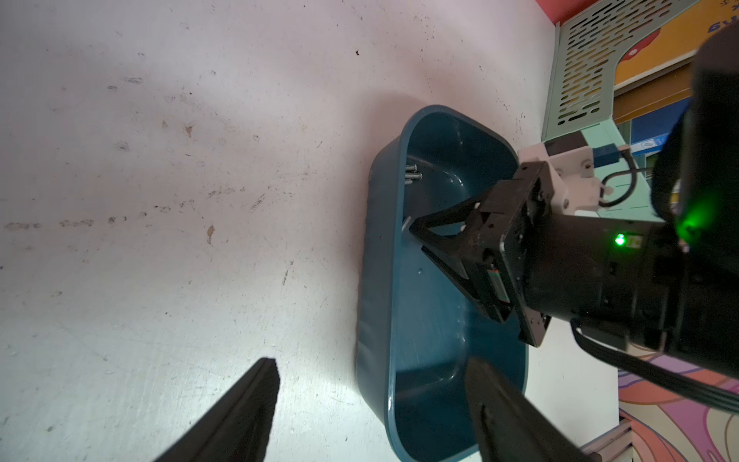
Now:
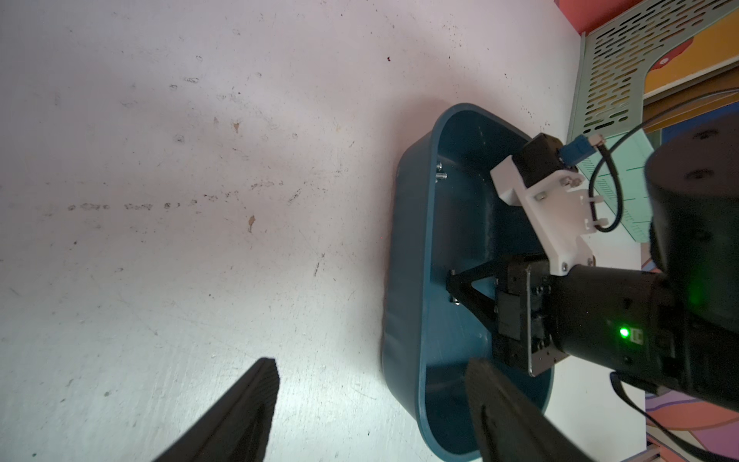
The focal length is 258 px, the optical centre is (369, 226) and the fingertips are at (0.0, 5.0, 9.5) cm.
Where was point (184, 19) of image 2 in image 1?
[121, 12]
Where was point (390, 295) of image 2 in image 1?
[362, 300]
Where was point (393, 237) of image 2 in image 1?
[365, 240]
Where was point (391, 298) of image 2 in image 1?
[363, 304]
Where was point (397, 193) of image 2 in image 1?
[370, 194]
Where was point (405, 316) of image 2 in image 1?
[375, 322]
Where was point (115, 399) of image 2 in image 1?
[60, 433]
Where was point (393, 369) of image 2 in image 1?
[365, 378]
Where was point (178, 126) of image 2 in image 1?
[120, 132]
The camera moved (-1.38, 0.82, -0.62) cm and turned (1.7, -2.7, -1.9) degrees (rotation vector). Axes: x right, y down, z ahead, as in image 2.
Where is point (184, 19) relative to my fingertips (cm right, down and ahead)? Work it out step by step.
Match in image 1: (121, 12)
Lens distortion: small
Corrected for the turn = (121, 12) rotated by (-1.7, 2.7, 1.9) degrees = (155, 26)
Shift in x = 155 − 184 = -29 px
Pixels from centre = 155 − 369 = -214 px
Depth = (focal length × move right − pixels from centre × move ahead) ÷ shift = (258 × (-1.38) − (-214) × (-0.62)) ÷ (-29) = (-356.04 − 132.68) ÷ (-29) = -488.72 ÷ (-29) = 16.9 cm
Right of the camera ≈ -12.2 cm
Down from the camera ≈ -12.7 cm
From the fingertips = (right, down, depth) − fingertips = (-12.2, -12.7, 16.9) − (0.0, 5.0, 9.5) = (-12.2, -17.7, 7.4) cm
Would the fingertips close on that exact spot? no
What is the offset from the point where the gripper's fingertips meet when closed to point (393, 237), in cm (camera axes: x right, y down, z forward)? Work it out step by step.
Match in image 1: (365, 240)
Lens distortion: small
Corrected for the turn = (365, 240) rotated by (-1.7, 2.7, 1.9) degrees = (377, 248)
Shift in x = 377 − 393 = -16 px
Pixels from centre = 377 − 369 = 8 px
Depth = (focal length × move right − pixels from centre × move ahead) ÷ shift = (258 × (-1.38) − 8 × (-0.62)) ÷ (-16) = (-356.04 − (-4.96)) ÷ (-16) = -351.08 ÷ (-16) = 21.9 cm
Right of the camera = (x − centre x) × depth ÷ focal length = (393 − 369) × 21.9 ÷ 258 = 2.0 cm
Down from the camera = (y − centre y) × depth ÷ focal length = (237 − 226) × 21.9 ÷ 258 = 0.9 cm
From the fingertips = (right, down, depth) − fingertips = (2.0, 0.9, 21.9) − (0.0, 5.0, 9.5) = (2.0, -4.1, 12.4) cm
Would the fingertips close on that exact spot? no
